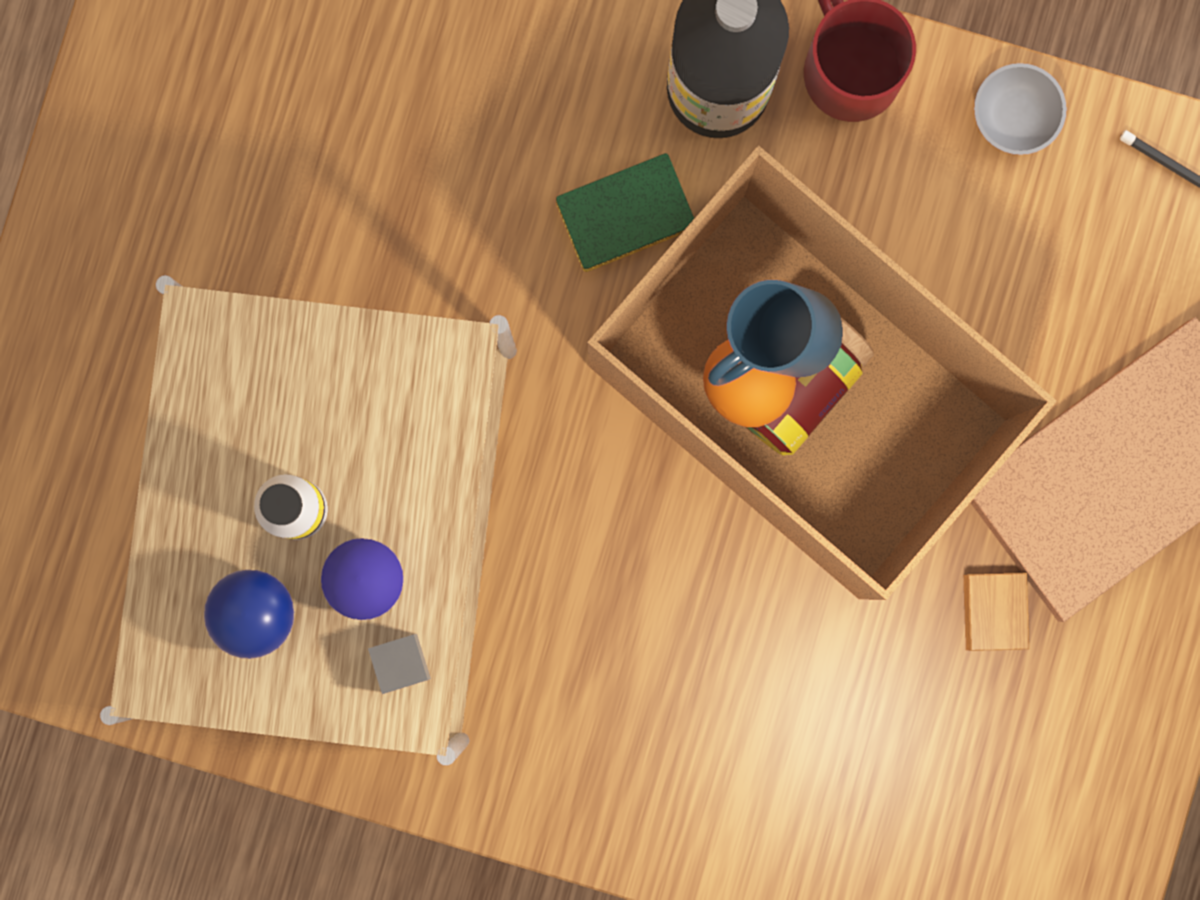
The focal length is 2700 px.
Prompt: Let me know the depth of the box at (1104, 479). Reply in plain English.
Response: Roughly 2.24 metres from the viewpoint.

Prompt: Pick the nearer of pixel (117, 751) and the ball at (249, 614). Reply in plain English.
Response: The ball at (249, 614) is closer.

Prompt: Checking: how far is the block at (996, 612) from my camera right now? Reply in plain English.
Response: I'd estimate 2.23 metres.

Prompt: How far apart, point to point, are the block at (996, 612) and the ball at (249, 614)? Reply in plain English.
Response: Around 0.64 metres.

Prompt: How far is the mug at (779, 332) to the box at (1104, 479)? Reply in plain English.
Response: The distance is about 0.32 metres.

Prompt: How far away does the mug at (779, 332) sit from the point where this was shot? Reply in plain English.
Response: I'd estimate 2.13 metres.

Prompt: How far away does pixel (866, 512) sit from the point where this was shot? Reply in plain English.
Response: Around 2.27 metres.

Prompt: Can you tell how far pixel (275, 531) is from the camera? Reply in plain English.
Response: Maybe 1.97 metres.

